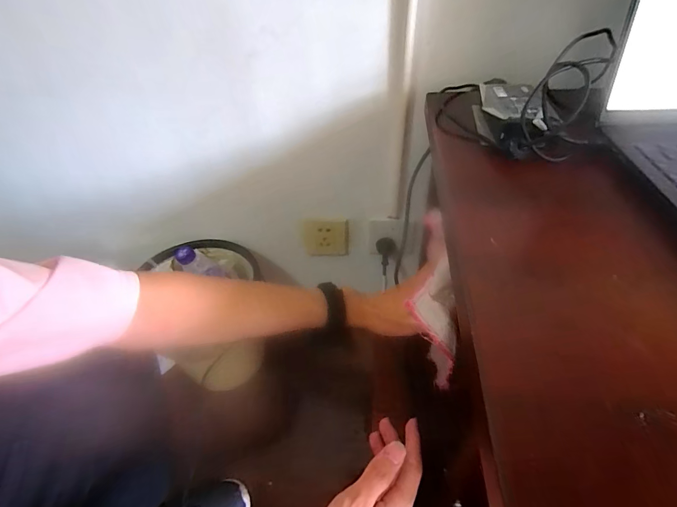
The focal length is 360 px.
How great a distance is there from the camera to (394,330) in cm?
42.5

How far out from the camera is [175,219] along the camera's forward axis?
0.75 meters

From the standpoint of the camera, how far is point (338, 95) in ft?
1.76

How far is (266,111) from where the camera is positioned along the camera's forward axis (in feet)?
1.91

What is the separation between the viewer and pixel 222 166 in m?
0.68

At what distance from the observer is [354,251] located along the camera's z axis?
727 mm

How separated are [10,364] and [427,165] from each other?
0.56m

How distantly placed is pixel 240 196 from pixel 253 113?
0.549 feet

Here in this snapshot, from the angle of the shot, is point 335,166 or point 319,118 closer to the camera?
point 319,118

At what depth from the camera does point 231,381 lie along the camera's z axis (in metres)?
0.82

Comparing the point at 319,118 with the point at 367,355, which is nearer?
the point at 319,118

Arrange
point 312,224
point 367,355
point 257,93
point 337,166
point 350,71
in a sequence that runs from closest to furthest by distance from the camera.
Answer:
point 350,71 → point 257,93 → point 337,166 → point 312,224 → point 367,355

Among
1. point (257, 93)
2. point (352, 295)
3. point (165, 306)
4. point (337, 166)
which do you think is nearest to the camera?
point (165, 306)

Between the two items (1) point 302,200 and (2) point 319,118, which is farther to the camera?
(1) point 302,200

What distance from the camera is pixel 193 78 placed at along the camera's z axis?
58.8cm

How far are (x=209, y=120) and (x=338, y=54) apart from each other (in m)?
0.27

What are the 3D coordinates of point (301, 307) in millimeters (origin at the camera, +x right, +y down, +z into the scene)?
(-42, 62, 402)

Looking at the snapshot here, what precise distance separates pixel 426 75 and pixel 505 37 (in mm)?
116

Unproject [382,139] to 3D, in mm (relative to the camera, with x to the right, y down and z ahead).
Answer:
(71, -185, 573)

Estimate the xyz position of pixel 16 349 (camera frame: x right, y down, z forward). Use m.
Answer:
(-0.236, 0.071, 0.260)

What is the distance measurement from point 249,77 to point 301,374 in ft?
2.06

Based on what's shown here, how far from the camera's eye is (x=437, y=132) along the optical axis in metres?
0.43

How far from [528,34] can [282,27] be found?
338 mm
